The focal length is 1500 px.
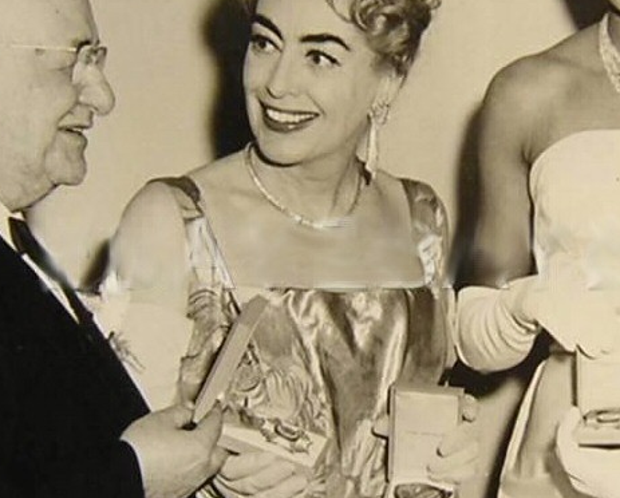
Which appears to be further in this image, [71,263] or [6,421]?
[71,263]

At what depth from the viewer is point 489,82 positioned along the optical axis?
7.19 ft

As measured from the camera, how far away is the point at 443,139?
2252 millimetres

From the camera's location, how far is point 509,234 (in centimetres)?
209

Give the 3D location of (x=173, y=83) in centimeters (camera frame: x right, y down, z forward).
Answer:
(-20, -25, 229)

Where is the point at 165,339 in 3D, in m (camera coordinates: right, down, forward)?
(-0.19, 0.12, 1.99)

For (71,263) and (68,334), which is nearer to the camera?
(68,334)

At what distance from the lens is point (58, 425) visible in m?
1.80

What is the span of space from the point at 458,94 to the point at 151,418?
691 mm

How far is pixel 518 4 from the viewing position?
2207 millimetres

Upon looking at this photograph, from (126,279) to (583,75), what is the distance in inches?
26.6

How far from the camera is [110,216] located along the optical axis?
7.17 feet

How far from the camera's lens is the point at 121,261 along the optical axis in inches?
80.0

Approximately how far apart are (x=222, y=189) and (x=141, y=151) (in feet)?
0.96

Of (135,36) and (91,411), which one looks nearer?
(91,411)

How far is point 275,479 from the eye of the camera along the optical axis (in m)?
1.97

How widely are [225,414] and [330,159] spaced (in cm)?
37

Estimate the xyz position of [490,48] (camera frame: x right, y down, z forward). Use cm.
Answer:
(27, -30, 221)

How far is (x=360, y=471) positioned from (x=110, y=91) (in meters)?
0.60

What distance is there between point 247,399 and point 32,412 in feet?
1.04

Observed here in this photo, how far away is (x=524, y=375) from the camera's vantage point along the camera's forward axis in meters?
2.20
